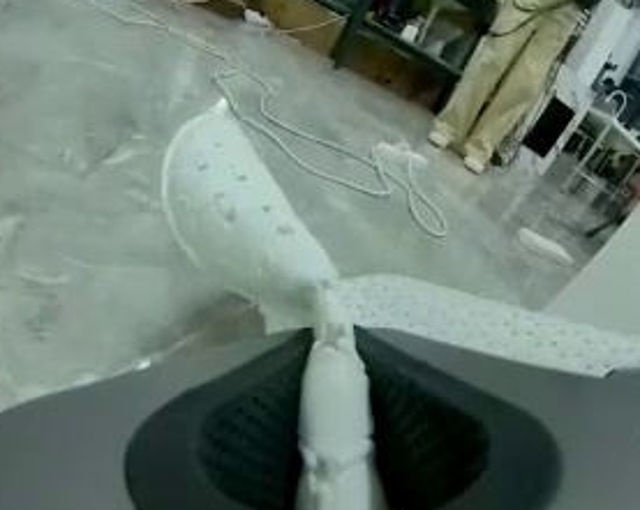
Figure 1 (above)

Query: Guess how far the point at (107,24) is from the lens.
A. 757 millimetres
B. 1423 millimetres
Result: A
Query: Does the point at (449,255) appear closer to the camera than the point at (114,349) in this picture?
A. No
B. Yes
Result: A
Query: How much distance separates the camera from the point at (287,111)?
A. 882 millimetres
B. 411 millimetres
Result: A
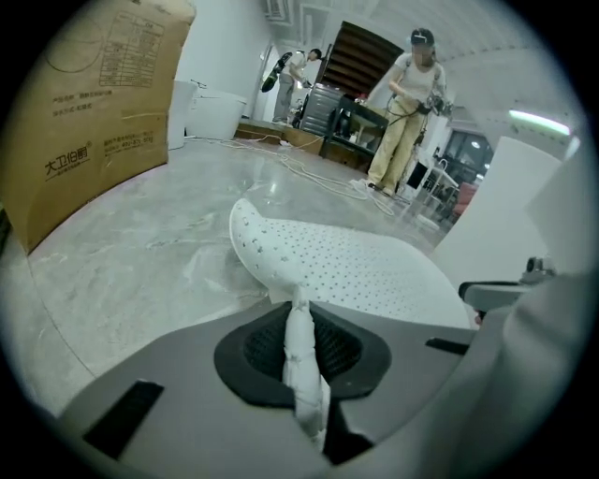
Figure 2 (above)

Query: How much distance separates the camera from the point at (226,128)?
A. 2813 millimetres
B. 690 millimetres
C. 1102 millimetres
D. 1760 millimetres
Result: C
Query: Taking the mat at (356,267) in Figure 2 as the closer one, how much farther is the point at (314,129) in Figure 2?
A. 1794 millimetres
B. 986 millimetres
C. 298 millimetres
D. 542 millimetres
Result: A
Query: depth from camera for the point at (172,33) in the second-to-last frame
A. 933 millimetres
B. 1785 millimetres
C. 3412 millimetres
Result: A
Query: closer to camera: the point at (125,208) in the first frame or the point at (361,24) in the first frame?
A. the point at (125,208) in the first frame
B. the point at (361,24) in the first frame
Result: A
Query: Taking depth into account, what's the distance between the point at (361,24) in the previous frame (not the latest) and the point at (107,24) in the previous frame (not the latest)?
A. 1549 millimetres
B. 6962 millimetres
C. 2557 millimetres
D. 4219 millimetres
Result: A
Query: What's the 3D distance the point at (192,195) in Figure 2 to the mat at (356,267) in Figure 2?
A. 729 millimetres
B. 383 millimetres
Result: B
